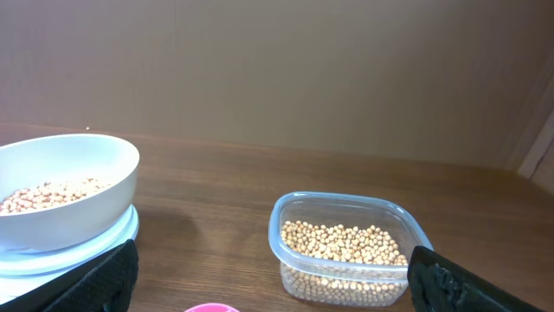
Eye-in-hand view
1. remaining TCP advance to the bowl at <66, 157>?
24.9 cm.
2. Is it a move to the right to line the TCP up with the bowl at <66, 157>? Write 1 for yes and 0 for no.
0
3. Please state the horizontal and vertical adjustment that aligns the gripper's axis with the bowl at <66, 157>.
Left 26.8 cm, down 7.9 cm.
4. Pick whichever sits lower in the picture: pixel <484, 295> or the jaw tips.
Pixel <484, 295>.
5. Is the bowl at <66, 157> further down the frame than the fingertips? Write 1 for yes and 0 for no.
0.
